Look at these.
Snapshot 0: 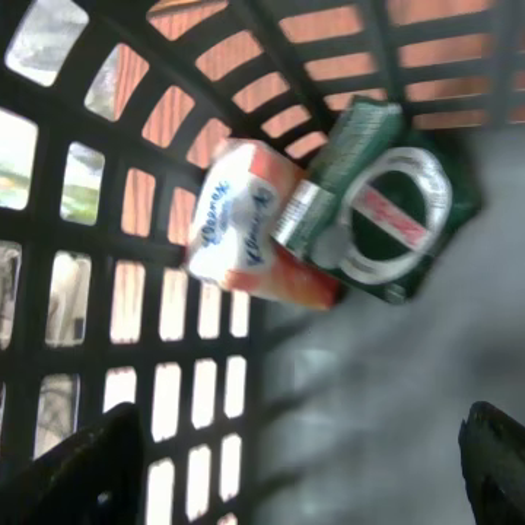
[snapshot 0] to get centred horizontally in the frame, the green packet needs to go left.
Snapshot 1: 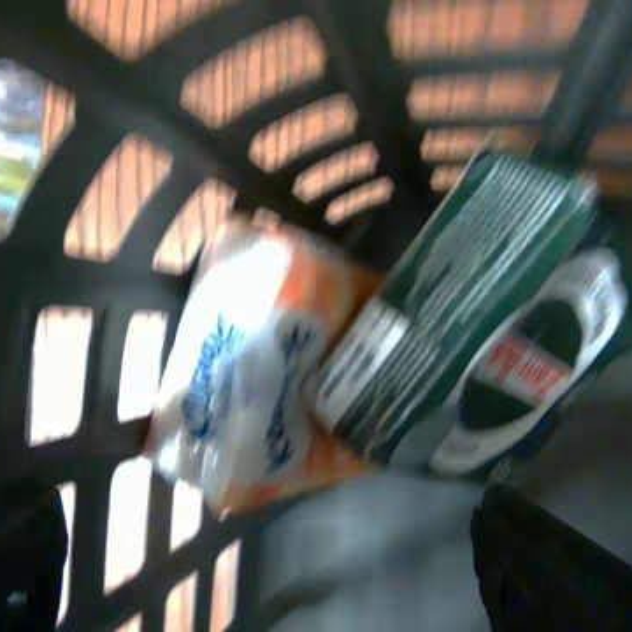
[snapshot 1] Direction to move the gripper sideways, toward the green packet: right.
